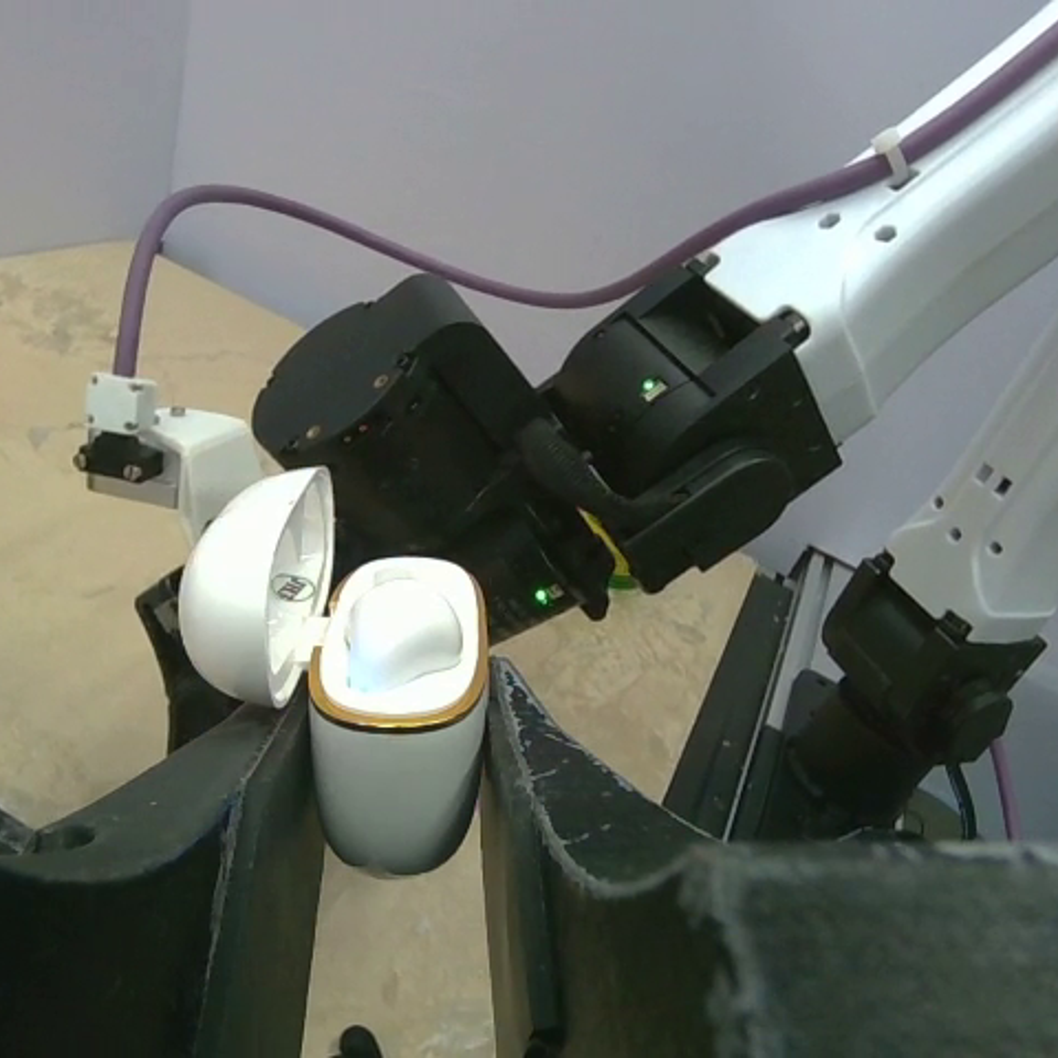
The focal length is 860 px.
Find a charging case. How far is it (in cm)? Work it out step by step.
Pixel: (391, 662)
Opposite edges: (239, 497), (472, 806)
Span in the image = sqrt((472 - 239)^2 + (806 - 497)^2) = 387 px
Actual span ≈ 5.0 cm
Depth = focal length * actual span / span in the image = 860 * 5.0 / 387 = 11.1 cm
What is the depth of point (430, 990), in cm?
33.9
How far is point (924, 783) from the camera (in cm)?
52.9
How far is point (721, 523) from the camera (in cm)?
25.3
